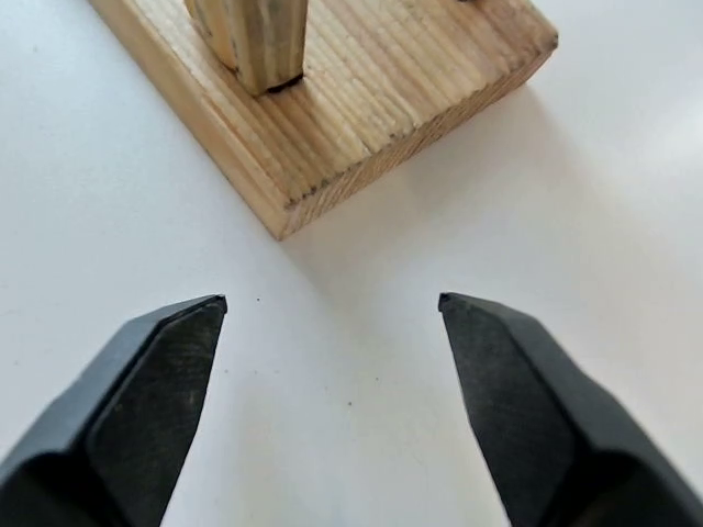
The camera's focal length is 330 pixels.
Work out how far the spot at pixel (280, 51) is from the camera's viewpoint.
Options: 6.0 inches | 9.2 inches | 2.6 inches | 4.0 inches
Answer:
4.0 inches
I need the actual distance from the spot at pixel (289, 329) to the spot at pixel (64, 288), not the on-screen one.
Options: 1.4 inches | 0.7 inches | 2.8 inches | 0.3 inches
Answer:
2.8 inches
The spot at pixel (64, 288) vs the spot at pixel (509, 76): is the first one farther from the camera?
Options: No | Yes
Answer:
No
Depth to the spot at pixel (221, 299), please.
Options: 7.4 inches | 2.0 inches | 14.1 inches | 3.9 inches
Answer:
3.9 inches
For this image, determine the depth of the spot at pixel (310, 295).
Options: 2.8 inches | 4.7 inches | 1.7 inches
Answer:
4.7 inches
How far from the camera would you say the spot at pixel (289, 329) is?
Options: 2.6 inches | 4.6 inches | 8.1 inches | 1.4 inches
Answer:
4.6 inches
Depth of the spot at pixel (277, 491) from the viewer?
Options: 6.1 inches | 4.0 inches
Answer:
4.0 inches
